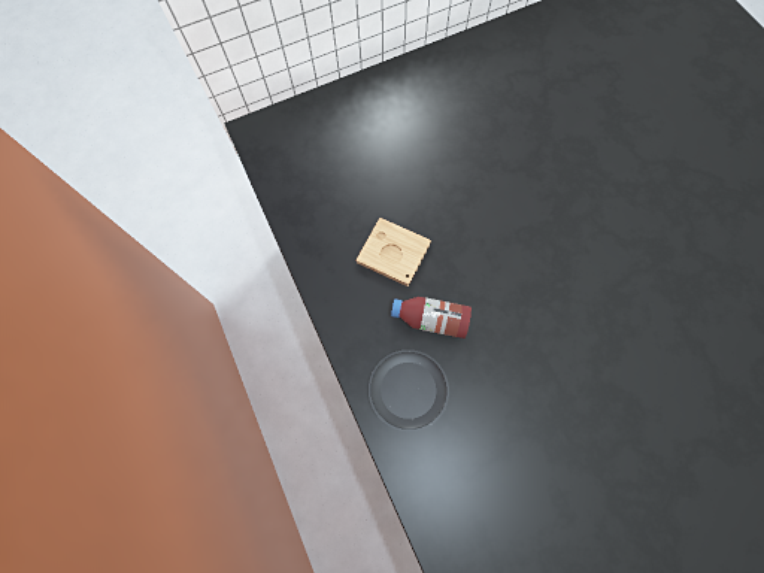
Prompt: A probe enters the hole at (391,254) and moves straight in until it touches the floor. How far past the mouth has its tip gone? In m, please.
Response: 0.007

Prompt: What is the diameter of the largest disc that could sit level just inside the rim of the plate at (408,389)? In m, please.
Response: 0.124

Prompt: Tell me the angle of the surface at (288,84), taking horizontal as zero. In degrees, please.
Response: 90

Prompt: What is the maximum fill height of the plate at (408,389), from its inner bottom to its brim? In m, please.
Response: 0.007

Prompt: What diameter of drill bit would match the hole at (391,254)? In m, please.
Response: 0.040

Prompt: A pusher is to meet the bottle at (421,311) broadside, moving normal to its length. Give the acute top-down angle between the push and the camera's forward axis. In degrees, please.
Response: 12

